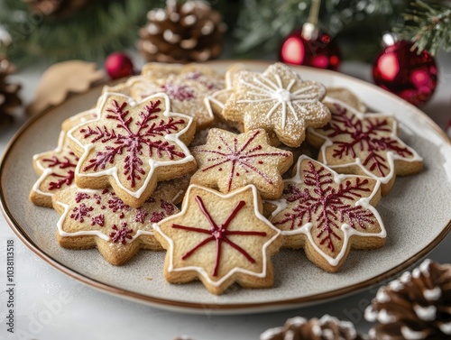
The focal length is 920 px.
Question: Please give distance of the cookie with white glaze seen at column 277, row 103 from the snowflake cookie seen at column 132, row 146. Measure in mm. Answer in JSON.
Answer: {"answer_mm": 95}

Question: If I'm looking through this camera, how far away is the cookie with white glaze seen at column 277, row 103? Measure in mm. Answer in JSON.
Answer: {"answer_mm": 559}

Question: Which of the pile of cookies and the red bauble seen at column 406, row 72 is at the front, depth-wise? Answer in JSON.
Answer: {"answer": "pile of cookies"}

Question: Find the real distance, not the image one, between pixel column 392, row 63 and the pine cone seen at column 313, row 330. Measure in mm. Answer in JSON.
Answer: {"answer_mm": 265}

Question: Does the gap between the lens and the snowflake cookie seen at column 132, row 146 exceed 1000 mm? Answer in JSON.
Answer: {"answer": false}

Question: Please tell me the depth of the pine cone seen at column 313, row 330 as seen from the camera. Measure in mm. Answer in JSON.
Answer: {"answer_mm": 440}

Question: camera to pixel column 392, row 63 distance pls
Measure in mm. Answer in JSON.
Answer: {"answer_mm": 644}

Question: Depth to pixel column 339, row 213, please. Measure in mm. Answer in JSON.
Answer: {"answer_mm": 517}

